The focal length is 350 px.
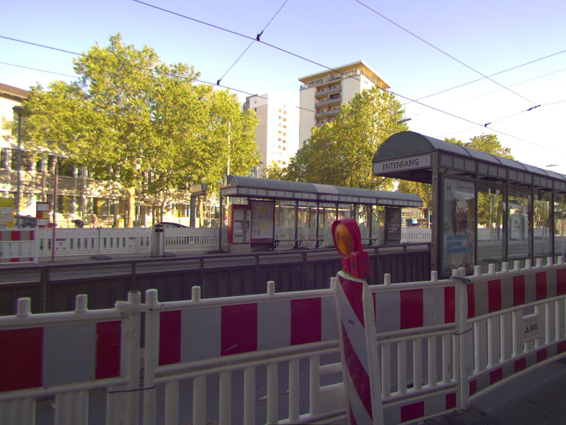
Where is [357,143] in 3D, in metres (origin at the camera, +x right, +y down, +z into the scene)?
(9.14, -8.04, 41.99)

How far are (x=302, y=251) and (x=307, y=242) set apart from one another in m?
2.83

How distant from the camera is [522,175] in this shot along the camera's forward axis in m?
8.33

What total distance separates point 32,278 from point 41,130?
2526cm

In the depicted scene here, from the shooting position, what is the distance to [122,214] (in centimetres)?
4067

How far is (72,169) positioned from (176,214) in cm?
1443

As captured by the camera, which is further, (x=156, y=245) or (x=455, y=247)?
(x=156, y=245)

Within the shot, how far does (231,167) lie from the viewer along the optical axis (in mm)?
41159

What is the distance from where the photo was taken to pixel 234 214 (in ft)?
47.6

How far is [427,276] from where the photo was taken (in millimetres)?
6201

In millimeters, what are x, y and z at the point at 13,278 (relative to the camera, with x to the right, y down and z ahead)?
(-6259, 1488, 8510)

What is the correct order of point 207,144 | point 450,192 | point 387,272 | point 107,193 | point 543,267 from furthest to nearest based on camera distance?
point 107,193
point 207,144
point 450,192
point 387,272
point 543,267

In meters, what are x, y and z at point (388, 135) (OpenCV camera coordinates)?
(2.22, -1.56, 7.22)

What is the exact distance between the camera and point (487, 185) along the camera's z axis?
30.6 ft

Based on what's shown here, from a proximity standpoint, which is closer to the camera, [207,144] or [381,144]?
[381,144]

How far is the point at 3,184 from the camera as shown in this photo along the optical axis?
3277cm

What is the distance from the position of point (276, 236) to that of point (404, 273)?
11058 mm

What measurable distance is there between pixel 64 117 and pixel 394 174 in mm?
30016

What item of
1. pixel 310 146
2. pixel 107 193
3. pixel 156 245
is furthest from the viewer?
pixel 310 146

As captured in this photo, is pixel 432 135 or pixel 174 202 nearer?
pixel 432 135

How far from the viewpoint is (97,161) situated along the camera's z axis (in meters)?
34.3

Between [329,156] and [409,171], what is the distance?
46.9 m

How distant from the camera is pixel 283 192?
14.6 meters
